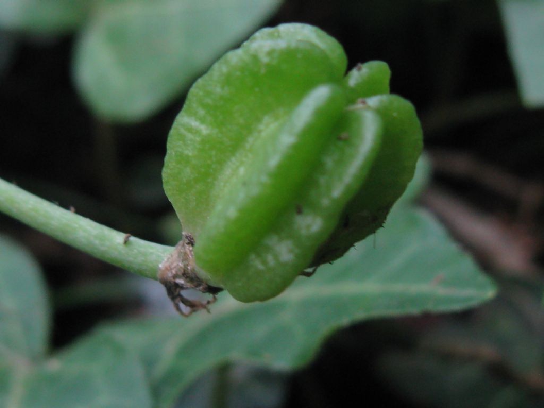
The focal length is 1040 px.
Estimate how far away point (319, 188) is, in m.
0.074
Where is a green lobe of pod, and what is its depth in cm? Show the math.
Location: (268, 181)
Endpoints: (204, 269), (338, 86)
Apparent span = √((338 - 204)² + (269 - 86)²) = 227 px
True span ≈ 1.6 cm
Depth = focal length × true span / apparent span = 1040 × 1.6 / 227 = 7.3 cm
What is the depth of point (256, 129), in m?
0.078
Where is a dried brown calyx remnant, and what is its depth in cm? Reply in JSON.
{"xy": [184, 278], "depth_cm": 8.2}
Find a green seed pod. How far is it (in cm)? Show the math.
Location: (287, 159)
Endpoints: (202, 276), (367, 63)
Apparent span = √((367 - 202)² + (276 - 63)²) = 269 px
True span ≈ 2.0 cm
Depth = focal length × true span / apparent span = 1040 × 2.0 / 269 = 7.7 cm
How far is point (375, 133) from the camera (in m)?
0.073
